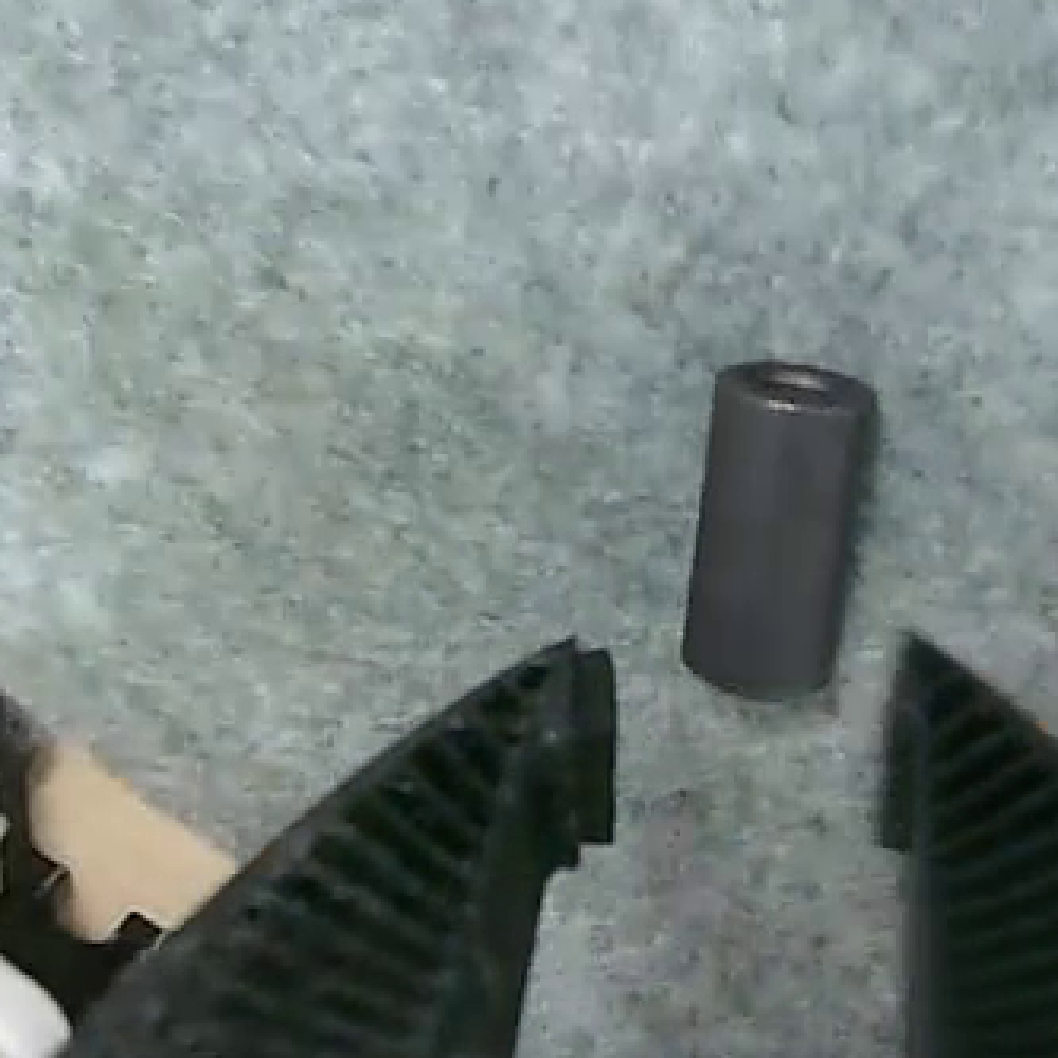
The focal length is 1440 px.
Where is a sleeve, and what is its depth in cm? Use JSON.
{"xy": [776, 529], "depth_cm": 15.5}
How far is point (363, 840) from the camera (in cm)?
10.7
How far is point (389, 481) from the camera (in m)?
0.17
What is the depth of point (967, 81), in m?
0.15
